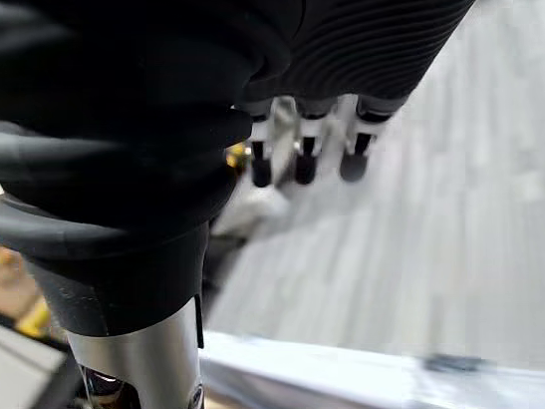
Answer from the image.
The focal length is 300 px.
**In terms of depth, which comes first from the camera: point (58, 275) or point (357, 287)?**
It looks like point (58, 275) is nearer.

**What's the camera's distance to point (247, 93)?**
3.2 inches, roughly.

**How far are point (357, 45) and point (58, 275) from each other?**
Just about 3.0 inches.

